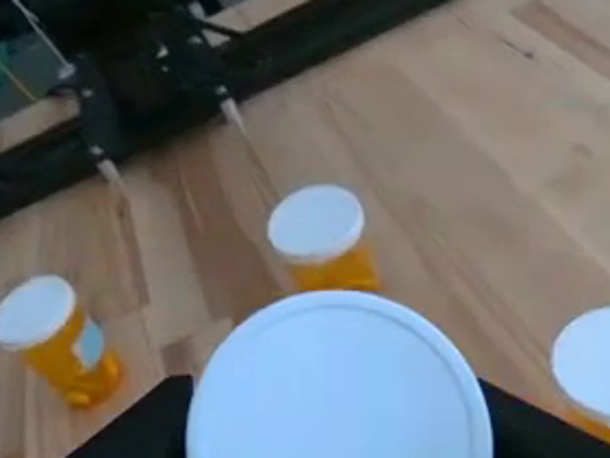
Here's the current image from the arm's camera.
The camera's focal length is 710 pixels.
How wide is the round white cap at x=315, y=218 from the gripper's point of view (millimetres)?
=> 46 mm
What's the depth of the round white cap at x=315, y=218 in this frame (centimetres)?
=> 32.9 cm
